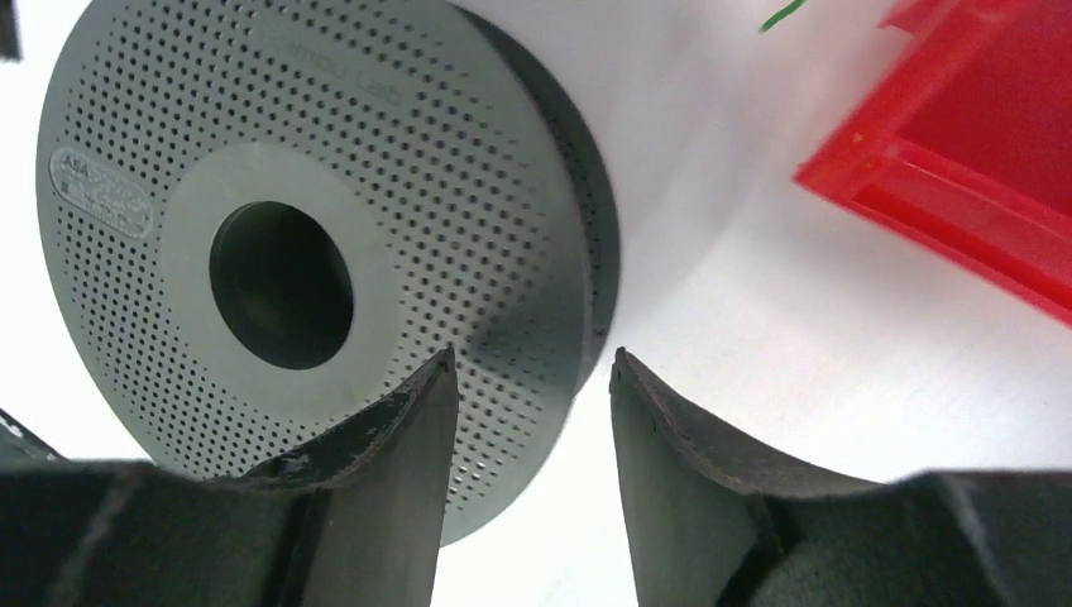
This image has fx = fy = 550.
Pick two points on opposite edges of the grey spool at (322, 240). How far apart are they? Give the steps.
Physical size ≈ 20.6 cm
Edge pixels: (38, 164), (609, 317)
Apparent size = √((609 − 38)² + (317 − 164)²) = 591 px
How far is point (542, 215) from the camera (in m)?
0.141
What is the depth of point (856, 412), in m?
0.195
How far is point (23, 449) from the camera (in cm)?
33.7
